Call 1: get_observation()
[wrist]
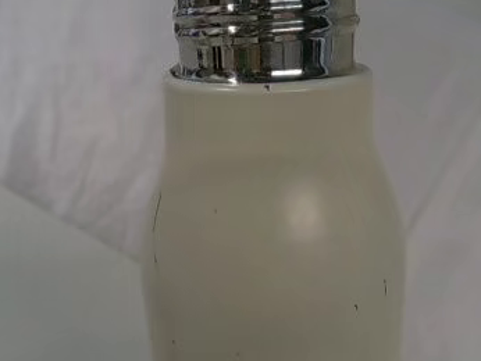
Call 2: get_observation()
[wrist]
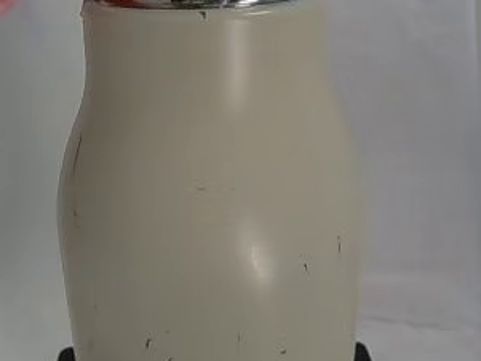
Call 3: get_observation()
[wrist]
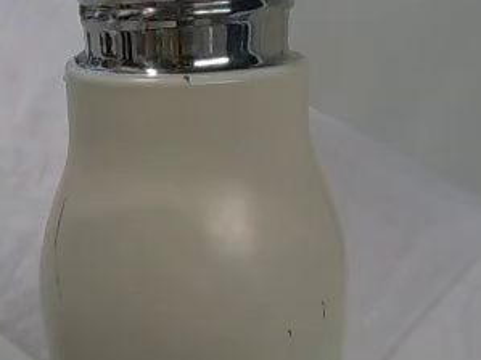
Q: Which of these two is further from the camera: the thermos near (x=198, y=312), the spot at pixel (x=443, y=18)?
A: spot at pixel (x=443, y=18)
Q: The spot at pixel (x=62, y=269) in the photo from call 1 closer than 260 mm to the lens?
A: No.
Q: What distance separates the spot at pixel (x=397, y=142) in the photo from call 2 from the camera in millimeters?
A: 509
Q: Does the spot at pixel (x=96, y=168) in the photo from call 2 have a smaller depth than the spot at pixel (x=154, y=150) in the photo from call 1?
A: Yes.
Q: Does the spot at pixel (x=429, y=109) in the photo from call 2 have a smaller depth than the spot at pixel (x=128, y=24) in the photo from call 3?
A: No.
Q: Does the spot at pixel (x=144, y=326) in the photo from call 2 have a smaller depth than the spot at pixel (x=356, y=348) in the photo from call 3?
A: Yes.
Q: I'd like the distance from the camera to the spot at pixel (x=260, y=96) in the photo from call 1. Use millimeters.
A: 111
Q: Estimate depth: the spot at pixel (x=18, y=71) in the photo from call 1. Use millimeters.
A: 632
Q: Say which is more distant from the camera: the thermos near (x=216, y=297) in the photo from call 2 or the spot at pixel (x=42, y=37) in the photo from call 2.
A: spot at pixel (x=42, y=37) in the photo from call 2
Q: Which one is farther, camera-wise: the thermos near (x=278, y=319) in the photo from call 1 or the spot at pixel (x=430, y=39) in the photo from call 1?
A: spot at pixel (x=430, y=39) in the photo from call 1
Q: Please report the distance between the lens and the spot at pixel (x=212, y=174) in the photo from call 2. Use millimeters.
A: 113
